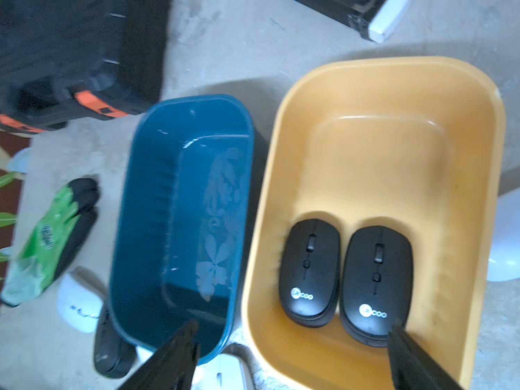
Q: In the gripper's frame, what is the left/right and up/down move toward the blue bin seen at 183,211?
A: The alignment correction needed for the blue bin seen at 183,211 in the gripper frame is 141 mm to the left and 58 mm down.
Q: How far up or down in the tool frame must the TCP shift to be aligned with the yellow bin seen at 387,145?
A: For the arm to point straight at the yellow bin seen at 387,145, its up/down shift in the end effector's frame is 36 mm up.
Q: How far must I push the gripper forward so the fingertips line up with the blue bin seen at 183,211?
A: 215 mm or so.
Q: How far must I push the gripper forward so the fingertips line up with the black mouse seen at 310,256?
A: 117 mm or so.
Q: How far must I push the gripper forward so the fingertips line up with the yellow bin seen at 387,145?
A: 170 mm or so.
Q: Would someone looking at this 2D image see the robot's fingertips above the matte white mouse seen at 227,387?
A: Yes.
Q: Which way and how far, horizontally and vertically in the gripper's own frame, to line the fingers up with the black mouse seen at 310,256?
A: In gripper coordinates, pointing the fingers straight at the black mouse seen at 310,256 calls for a shift of 21 mm to the right and 50 mm down.
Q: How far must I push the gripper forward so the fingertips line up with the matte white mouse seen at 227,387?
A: 77 mm or so.
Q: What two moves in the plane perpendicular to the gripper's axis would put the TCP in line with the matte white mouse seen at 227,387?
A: Go 63 mm to the left and 179 mm down.
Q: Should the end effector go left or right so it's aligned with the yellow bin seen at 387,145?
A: Right for the yellow bin seen at 387,145.
